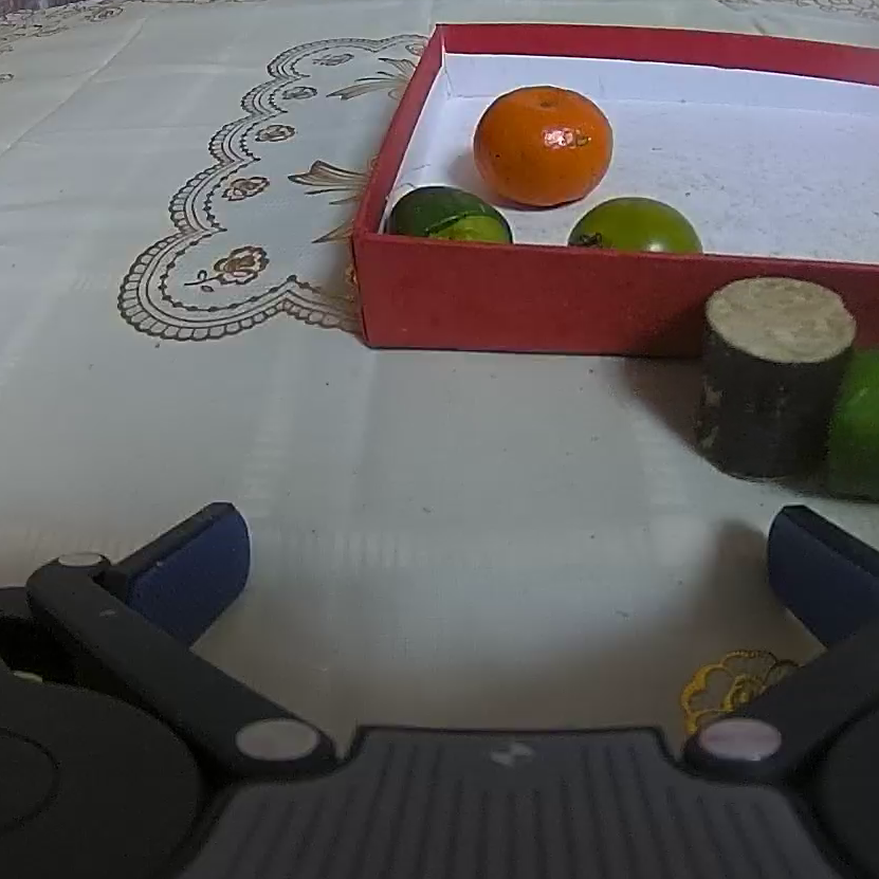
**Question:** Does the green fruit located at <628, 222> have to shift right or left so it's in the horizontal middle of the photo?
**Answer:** left

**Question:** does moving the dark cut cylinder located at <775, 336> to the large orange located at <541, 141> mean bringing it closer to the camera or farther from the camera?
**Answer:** farther

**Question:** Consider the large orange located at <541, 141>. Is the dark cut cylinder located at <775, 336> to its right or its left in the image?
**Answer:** right

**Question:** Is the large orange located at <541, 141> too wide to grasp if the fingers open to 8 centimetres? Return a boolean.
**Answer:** false

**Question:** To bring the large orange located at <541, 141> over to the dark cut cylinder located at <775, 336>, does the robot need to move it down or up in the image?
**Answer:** down

